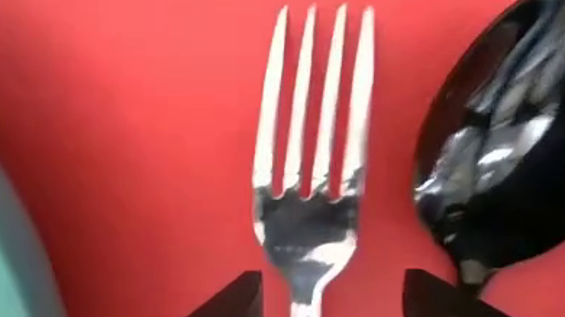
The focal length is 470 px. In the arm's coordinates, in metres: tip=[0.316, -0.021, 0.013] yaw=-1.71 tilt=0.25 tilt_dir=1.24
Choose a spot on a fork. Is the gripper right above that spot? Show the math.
Fork: at (304, 226)
Spot straight below the gripper: (335, 272)
Offset right in the picture ~ -0.009 m
Offset up in the picture ~ 0.012 m
Picture right, in the arm's axes = (cos(yaw), sin(yaw)) = (cos(-1.71), sin(-1.71)) = (-0.139, -0.990)
Picture up, in the arm's axes = (-sin(yaw), cos(yaw)) = (0.990, -0.139)
Move = offset right * picture right + offset up * picture up = -0.009 * (-0.139, -0.990) + 0.012 * (0.990, -0.139) = (0.013, 0.007) m
Target = tip + move = (0.316, -0.021) + (0.013, 0.007) = (0.329, -0.014) m
Length of the move = sqrt(0.013**2 + 0.007**2) = 0.015 m
Lined up (within 0.02 m)? 0.015 < 0.02, so yes
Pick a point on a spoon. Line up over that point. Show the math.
Spoon: at (533, 128)
Spot straight below the gripper: (335, 272)
Offset right in the picture ~ 0.036 m
Offset up in the picture ~ 0.039 m
Picture right, in the arm's axes = (cos(yaw), sin(yaw)) = (cos(-1.71), sin(-1.71)) = (-0.139, -0.990)
Picture up, in the arm's axes = (-sin(yaw), cos(yaw)) = (0.990, -0.139)
Move = offset right * picture right + offset up * picture up = 0.036 * (-0.139, -0.990) + 0.039 * (0.990, -0.139) = (0.034, -0.041) m
Target = tip + move = (0.316, -0.021) + (0.034, -0.041) = (0.350, -0.062) m
Length of the move = sqrt(0.034**2 + (-0.041)**2) = 0.053 m
Lined up already (within 0.02 m)? 0.053 >= 0.02, so no
